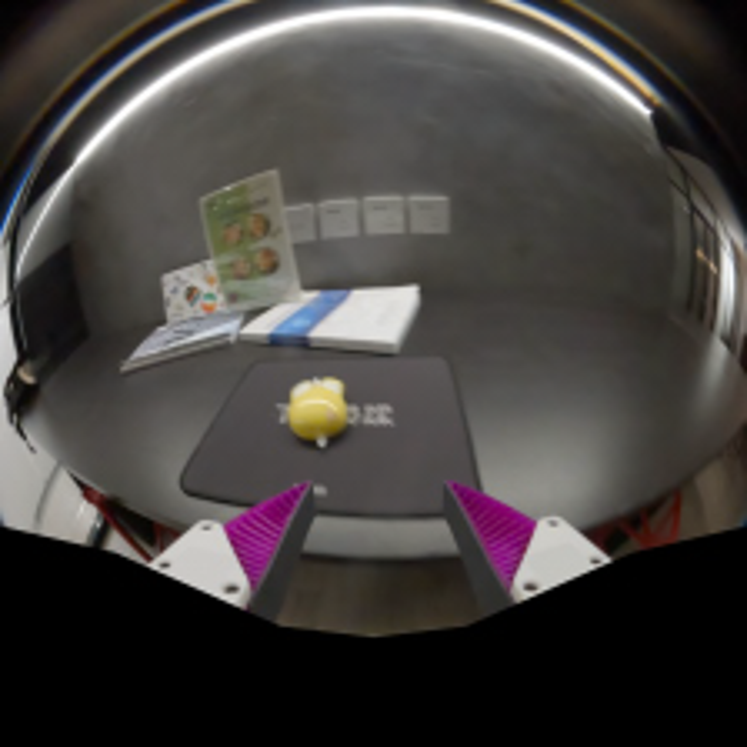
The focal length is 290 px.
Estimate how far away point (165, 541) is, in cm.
83.4
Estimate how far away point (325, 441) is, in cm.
28.0
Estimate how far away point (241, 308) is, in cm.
65.1
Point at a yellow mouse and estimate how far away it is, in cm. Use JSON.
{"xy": [318, 411], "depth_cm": 27.8}
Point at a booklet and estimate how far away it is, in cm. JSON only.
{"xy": [248, 238], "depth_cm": 56.0}
